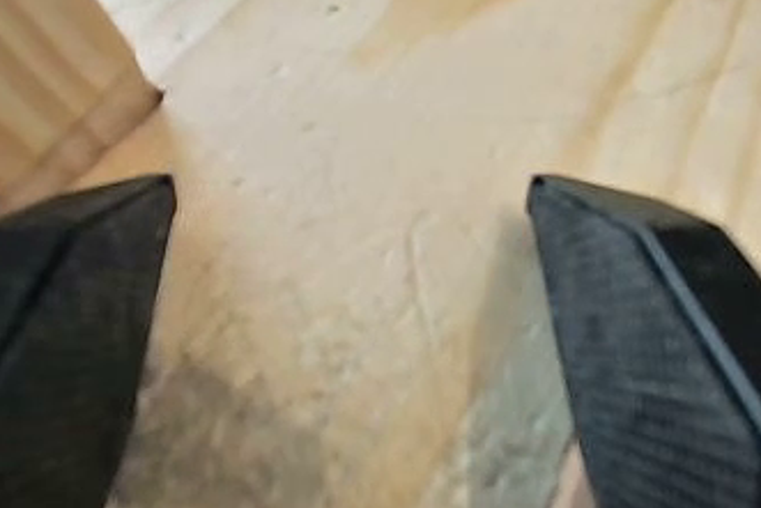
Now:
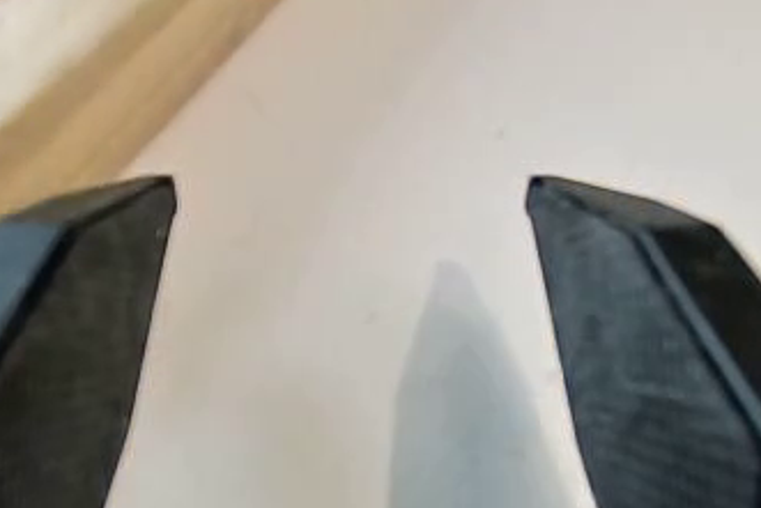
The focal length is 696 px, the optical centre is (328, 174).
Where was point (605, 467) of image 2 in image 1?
on the gripper
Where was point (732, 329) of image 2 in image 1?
on the gripper
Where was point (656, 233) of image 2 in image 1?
on the gripper
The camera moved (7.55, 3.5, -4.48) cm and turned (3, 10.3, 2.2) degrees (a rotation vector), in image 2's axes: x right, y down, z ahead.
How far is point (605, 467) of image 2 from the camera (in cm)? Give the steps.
In image 1: it moves with the camera, so can't triangulate
Estimated depth ≈ 7.8 cm
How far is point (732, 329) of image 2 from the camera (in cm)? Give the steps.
In image 1: it moves with the camera, so can't triangulate
Estimated depth ≈ 6.0 cm
